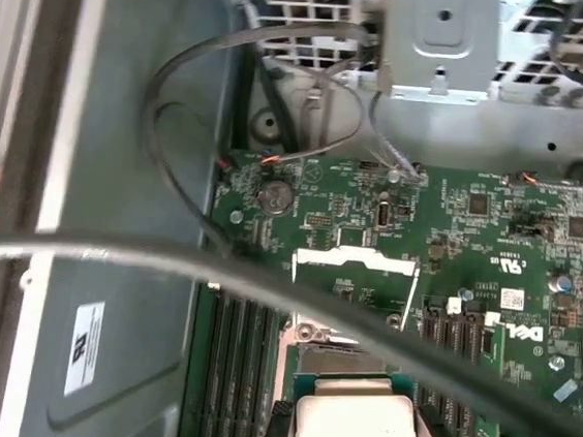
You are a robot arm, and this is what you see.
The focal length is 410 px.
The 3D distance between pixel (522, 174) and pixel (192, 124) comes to 19 cm.
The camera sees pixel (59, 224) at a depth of 11 cm.
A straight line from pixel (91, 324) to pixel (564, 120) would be 29 cm long.
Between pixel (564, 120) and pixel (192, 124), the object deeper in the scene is pixel (564, 120).
